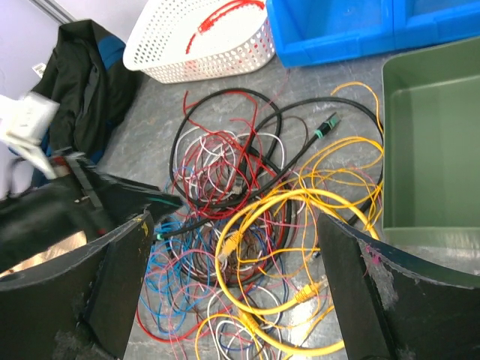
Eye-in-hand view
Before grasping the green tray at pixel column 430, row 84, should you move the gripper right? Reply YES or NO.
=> YES
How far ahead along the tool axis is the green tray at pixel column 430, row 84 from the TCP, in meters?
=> 0.226
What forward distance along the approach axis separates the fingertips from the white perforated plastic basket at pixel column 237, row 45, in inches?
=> 13.8
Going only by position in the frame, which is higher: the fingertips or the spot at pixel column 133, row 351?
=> the fingertips
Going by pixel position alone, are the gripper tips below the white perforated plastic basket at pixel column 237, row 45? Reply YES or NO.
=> YES
